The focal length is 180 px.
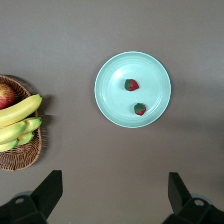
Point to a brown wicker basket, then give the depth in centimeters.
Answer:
[14, 161], 56.2 centimeters

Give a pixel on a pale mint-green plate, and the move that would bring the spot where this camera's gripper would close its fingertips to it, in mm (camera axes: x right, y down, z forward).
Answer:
(112, 100), offset (-2, -96, 333)

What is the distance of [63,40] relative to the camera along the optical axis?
482mm

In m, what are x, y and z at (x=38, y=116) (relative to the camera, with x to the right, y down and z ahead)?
(-0.195, 0.013, 0.495)

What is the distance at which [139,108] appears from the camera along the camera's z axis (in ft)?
1.561

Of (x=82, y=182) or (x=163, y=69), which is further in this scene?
(x=82, y=182)

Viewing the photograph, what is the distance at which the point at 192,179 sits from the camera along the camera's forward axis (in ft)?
1.746

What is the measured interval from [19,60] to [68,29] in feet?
0.516

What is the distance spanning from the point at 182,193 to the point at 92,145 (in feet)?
1.459

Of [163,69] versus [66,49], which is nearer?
[163,69]

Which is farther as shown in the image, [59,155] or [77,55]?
[59,155]

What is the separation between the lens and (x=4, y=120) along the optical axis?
455 millimetres

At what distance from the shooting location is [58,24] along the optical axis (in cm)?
47.5

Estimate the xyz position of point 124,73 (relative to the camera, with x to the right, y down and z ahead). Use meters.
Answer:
(0.035, -0.102, 0.477)

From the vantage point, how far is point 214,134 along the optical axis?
49.4 cm

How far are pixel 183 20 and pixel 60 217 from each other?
27.75 inches

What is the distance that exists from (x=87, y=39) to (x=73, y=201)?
0.499 m

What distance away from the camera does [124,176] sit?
21.82 inches

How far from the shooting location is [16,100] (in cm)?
51.0
